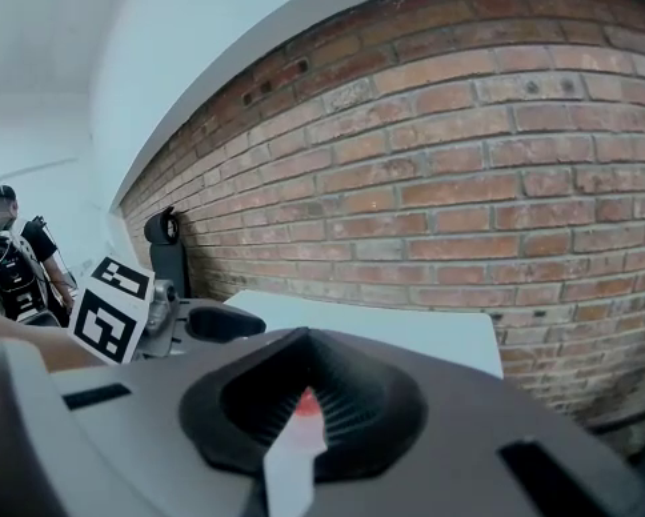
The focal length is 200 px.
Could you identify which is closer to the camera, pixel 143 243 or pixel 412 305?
pixel 412 305

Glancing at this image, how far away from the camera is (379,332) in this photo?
43.6 centimetres

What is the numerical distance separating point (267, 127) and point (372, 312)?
54.9cm

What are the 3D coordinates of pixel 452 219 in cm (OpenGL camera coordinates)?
(25.3, 7.1, -34.9)

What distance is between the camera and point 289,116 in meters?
0.408

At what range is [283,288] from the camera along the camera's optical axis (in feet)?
2.159

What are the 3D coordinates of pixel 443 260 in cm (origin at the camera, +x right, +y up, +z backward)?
(25.2, -0.9, -39.0)

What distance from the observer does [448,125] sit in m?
0.281

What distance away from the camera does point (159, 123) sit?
45.4 cm

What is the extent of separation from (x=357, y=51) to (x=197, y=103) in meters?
0.481

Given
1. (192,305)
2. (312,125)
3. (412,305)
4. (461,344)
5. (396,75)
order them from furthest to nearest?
(412,305) → (312,125) → (461,344) → (396,75) → (192,305)

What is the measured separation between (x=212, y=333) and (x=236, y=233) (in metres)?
0.495

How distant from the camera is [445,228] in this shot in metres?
0.361

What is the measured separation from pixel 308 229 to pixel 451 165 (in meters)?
0.356

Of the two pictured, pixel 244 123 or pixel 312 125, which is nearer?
pixel 312 125

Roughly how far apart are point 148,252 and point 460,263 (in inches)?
78.05

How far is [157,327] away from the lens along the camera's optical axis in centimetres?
15.7

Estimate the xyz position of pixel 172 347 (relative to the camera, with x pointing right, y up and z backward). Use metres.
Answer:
(-0.137, -0.086, -0.157)

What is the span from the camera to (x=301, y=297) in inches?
24.90

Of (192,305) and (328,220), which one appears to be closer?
(192,305)

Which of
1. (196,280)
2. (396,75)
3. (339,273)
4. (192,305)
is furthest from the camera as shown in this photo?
(196,280)

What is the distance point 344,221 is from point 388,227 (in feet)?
0.335

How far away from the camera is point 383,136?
343mm
